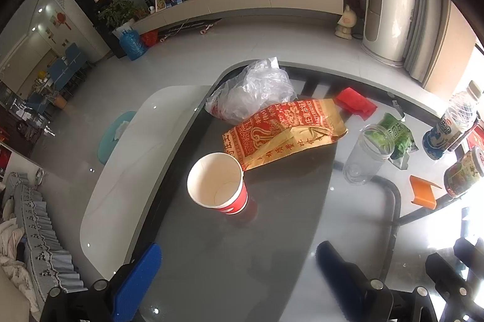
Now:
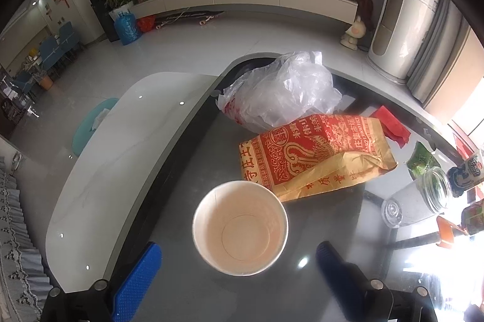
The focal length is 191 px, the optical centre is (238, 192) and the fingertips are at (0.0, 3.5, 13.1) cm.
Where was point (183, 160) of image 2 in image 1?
[189, 153]
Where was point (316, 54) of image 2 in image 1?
[271, 60]
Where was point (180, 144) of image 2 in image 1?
[185, 141]
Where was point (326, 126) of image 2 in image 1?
[279, 112]
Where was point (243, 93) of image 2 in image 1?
[222, 98]
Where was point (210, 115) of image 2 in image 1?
[208, 117]
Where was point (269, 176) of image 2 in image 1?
[241, 152]
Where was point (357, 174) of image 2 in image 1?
[305, 142]
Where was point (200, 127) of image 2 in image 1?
[200, 127]
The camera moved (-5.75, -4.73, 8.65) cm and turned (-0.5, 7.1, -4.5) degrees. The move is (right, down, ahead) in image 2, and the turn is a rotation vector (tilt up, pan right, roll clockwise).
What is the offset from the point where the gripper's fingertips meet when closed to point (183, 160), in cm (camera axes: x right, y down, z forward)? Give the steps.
In image 1: (189, 153)
Lens distortion: small
Without the rotation = (189, 153) rotated by (0.5, -7.1, 4.5) degrees = (166, 145)
Parallax in x = 166 - 183 = -17 px
Pixels from centre = 166 - 238 = -72 px
Depth = (focal length * move right - pixels from centre * move ahead) / parallax = (191 * (-5.75) - (-72) * 8.65) / (-17) = (-1098.25 - (-622.8)) / (-17) = -475.45 / (-17) = 28.0 cm
Right of the camera ≈ -8.4 cm
Down from the camera ≈ -4.9 cm
Offset = (right, down, depth) - fingertips = (-8.4, -4.9, 28.0) - (0.0, 3.5, 13.1) = (-8.4, -8.4, 14.9) cm
If I closed now, would that point be between the fingertips? no
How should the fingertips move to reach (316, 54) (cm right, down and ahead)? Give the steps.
In image 1: (271, 60)
Lens distortion: too large to triangulate
Depth ≈ 18.0 cm
Right of the camera ≈ 9.9 cm
Down from the camera ≈ -17.5 cm
Offset = (right, down, depth) - fingertips = (9.9, -17.5, 18.0) - (0.0, 3.5, 13.1) = (9.9, -21.0, 4.9) cm
If I closed now, would that point be between the fingertips? no
